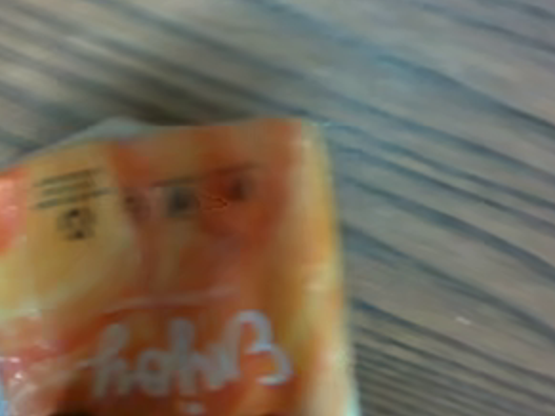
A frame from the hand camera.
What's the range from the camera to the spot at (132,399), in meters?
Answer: 0.083 meters
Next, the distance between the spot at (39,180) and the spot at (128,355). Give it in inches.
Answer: 1.1 inches
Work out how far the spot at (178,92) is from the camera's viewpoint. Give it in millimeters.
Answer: 107 millimeters
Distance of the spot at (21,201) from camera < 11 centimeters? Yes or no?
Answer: yes
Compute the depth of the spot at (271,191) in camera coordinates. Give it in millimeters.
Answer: 88 millimeters
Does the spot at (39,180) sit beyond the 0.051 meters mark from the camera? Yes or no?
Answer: yes
